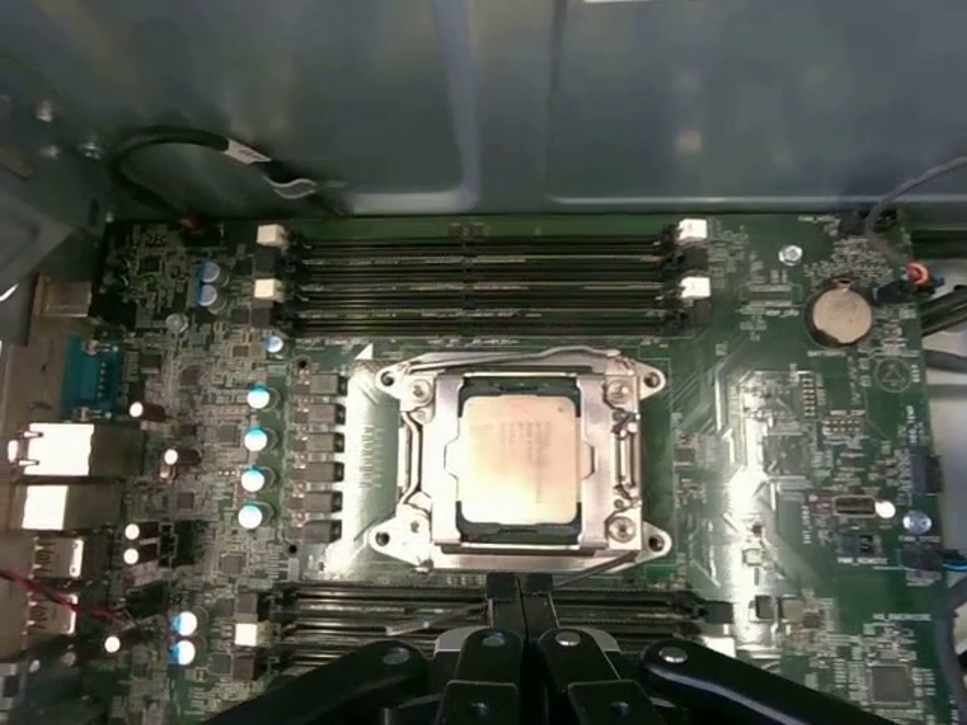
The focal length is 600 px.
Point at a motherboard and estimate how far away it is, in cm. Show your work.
Location: (384, 411)
Edges: (85, 470), (936, 470)
Size in the image = 936 − 85 = 851 px
Actual size ≈ 28.0 cm
Distance from the camera = focal length × actual size / size in the image = 600 × 28.0 / 851 = 19.7 cm
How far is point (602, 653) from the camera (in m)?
0.109
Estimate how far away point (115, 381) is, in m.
0.221
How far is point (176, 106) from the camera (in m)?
0.166
